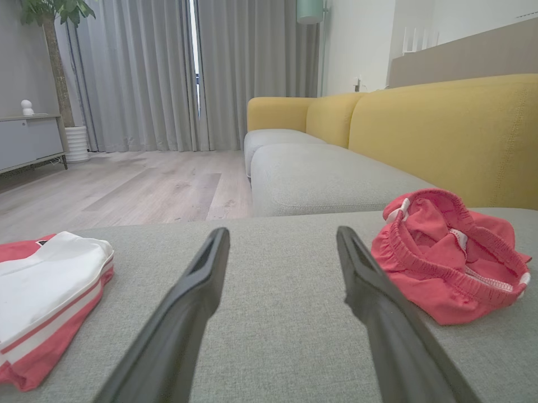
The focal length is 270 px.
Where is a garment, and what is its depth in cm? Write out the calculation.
Pixel: (449, 263)
Opposite edges: (388, 205), (511, 303)
Size in pixels = sqrt((511 - 388)**2 + (303 - 205)**2) = 157 px
Real size ~ 16.3 cm
Distance from the camera = focal length * real size / size in pixels = 270 * 16.3 / 157 = 28.0 cm
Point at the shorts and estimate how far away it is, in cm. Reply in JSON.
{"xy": [23, 291], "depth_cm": 23.9}
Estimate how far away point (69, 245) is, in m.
0.298
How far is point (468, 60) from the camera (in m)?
1.166
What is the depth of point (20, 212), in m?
1.504
